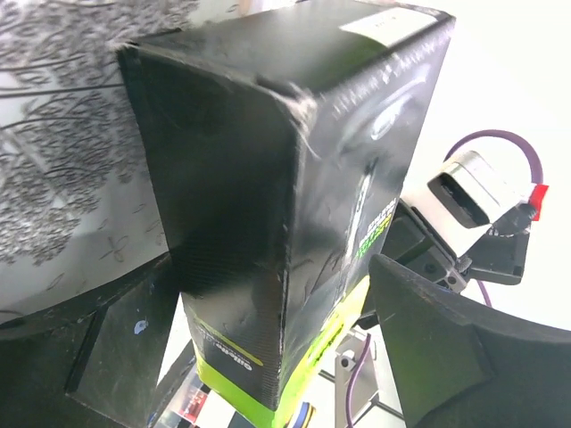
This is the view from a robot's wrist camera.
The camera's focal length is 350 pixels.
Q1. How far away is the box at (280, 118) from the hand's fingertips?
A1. 9.2 centimetres

